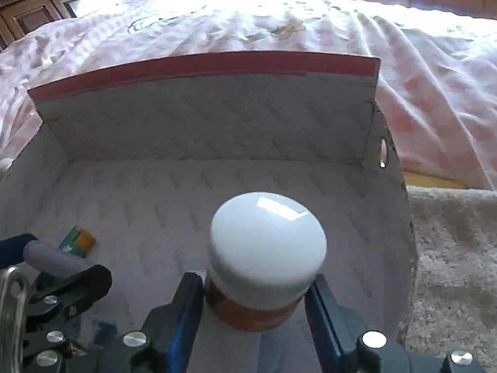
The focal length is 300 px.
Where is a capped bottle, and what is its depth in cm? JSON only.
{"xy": [265, 256], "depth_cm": 9.1}
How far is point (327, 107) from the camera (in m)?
0.179
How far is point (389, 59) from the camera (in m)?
0.314
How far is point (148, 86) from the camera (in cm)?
18.8
